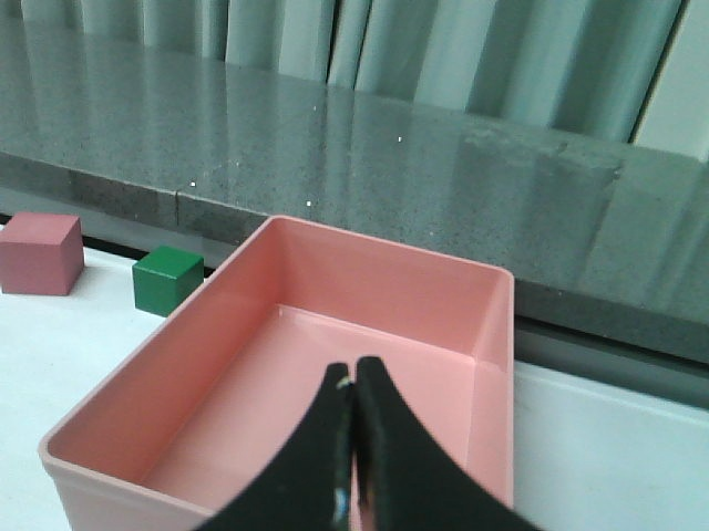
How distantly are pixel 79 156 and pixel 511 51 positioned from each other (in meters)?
0.79

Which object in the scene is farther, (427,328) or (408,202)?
(408,202)

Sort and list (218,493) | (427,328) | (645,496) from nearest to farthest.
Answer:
(218,493) < (645,496) < (427,328)

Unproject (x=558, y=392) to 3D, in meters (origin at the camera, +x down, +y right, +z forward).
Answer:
(0.131, 0.189, 0.515)

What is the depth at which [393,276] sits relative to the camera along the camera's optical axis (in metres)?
0.52

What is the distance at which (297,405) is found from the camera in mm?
443

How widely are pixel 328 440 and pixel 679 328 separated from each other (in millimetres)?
496

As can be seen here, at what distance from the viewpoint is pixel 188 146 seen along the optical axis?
0.68 m

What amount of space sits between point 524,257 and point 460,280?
8.6cm

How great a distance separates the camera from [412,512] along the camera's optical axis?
6.4 centimetres

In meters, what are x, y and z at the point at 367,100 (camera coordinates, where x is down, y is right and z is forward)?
(-0.292, 0.016, 1.029)

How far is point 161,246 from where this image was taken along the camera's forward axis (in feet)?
1.82

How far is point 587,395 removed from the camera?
518 millimetres

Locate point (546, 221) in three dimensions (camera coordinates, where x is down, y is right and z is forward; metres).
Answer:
(-0.038, 0.219, 0.636)

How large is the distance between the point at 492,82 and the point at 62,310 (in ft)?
2.81

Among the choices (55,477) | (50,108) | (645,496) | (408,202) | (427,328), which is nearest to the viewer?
(55,477)

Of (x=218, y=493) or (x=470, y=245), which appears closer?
(x=218, y=493)

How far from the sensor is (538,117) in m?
1.05

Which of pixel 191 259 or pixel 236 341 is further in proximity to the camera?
pixel 191 259

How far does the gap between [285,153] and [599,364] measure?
449 millimetres

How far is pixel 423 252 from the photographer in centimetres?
50.2

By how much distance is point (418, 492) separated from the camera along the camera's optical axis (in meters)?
0.07

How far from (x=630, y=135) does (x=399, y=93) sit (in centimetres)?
44.6
